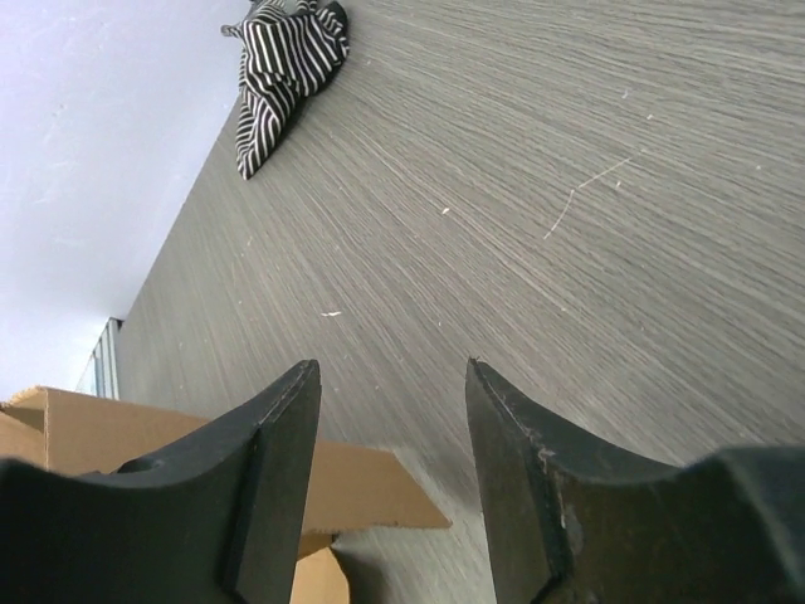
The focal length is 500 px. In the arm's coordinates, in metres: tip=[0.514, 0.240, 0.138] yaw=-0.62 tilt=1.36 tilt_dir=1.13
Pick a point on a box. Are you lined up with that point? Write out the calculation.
Box: at (68, 433)
Spot straight below the gripper: (559, 424)
Gap right in the image ≈ -0.092 m
Gap up in the image ≈ -0.017 m
Image right, in the arm's axes = (cos(yaw), sin(yaw)) = (cos(-0.62), sin(-0.62)) = (0.814, -0.581)
Image up, in the arm's axes = (-sin(yaw), cos(yaw)) = (0.581, 0.814)
Move = gap right × image right + gap up × image up = -0.092 × (0.814, -0.581) + (-0.017) × (0.581, 0.814) = (-0.085, 0.040) m
Target = tip + move = (0.514, 0.240) + (-0.085, 0.040) = (0.429, 0.280) m
Distance to move = √((-0.085)² + 0.040²) = 0.094 m
Lined up (within 0.02 m)? 0.094 ≥ 0.02, so no
